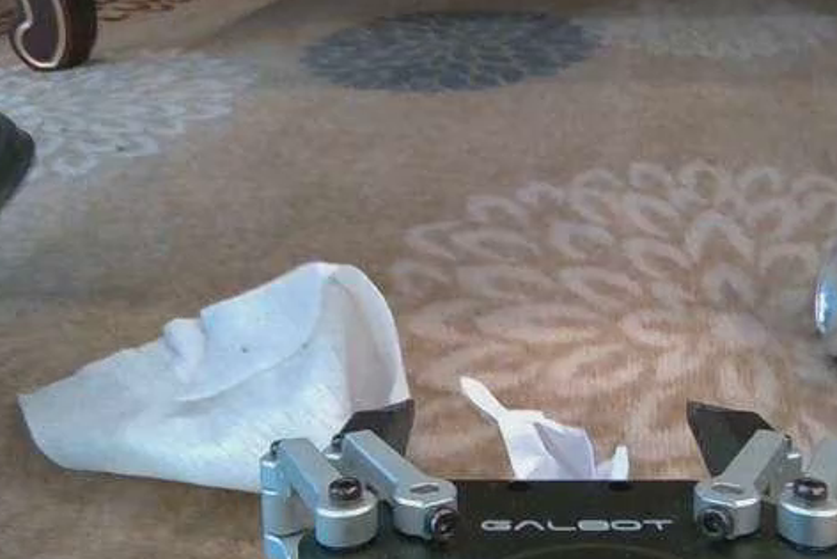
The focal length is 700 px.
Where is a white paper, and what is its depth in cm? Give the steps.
Location: (281, 361)
Edge pixels: (86, 469), (391, 317)
Apparent size = sqrt((391 - 86)^2 + (469 - 317)^2) = 341 px
Physical size ≈ 15.2 cm
Depth = focal length * physical size / apparent size = 700 * 15.2 / 341 = 31.2 cm
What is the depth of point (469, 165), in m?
0.57
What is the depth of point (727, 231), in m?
0.47
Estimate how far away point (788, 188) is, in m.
0.52
